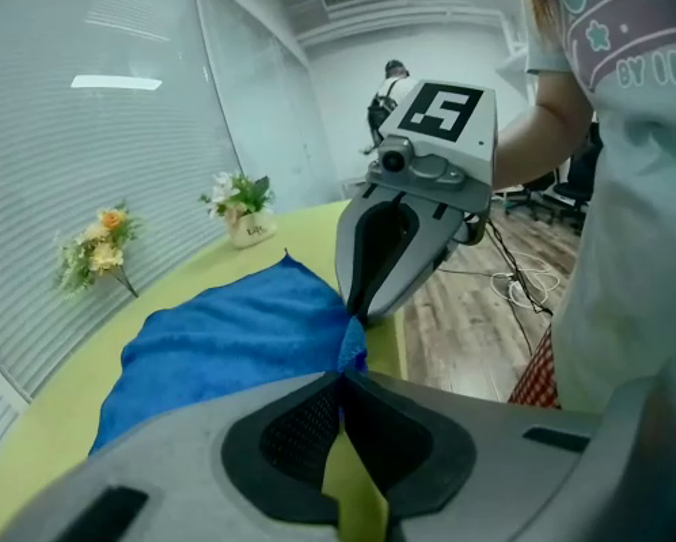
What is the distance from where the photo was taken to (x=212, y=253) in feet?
1.752

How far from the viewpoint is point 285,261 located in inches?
12.18

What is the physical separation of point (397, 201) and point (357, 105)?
297.1cm

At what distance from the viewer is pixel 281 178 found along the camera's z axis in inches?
49.41

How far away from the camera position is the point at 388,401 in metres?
0.075

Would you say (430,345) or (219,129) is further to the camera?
(430,345)

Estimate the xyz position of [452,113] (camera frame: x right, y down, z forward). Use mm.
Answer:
(82, -111, 113)

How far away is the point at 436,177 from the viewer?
132 millimetres

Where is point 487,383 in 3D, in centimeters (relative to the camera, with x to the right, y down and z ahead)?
(64.2, 48.4, 70.2)

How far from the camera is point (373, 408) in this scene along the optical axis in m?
0.081

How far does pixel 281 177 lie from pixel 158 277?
3.352ft

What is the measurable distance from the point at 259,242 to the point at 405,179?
421mm

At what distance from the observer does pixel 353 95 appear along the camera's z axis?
2.192 meters

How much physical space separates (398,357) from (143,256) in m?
0.659

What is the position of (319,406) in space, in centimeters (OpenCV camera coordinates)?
(-0.8, 6.1, 8.3)

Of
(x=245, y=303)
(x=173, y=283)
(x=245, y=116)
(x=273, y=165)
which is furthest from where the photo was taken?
(x=273, y=165)

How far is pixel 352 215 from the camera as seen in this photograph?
0.559 feet

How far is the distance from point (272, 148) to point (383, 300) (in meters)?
1.373

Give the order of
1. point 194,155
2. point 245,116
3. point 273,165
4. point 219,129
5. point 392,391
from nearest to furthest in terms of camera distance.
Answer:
point 392,391 → point 194,155 → point 219,129 → point 245,116 → point 273,165

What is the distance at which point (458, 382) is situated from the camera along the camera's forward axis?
761 mm

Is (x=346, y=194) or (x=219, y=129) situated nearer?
(x=219, y=129)

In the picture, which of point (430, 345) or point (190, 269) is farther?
point (430, 345)
